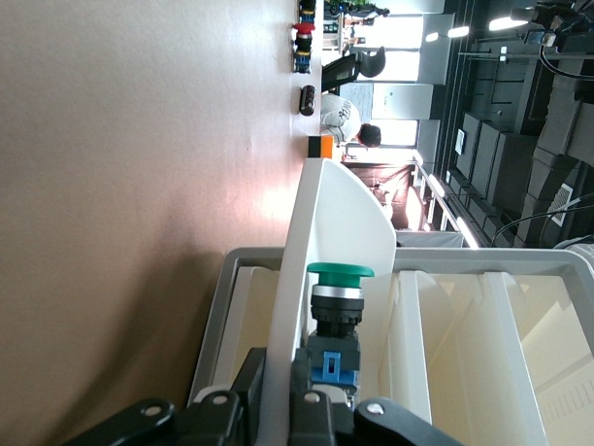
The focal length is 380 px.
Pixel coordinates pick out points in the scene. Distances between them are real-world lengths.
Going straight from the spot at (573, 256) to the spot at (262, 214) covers 32.4 centimeters.
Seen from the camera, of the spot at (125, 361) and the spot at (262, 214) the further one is the spot at (262, 214).
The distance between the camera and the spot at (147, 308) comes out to 19.3 centimeters.
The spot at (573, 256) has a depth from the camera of 29.6 centimeters.
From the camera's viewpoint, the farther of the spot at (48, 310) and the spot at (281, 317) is the spot at (281, 317).
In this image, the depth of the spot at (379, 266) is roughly 30.2 centimeters.
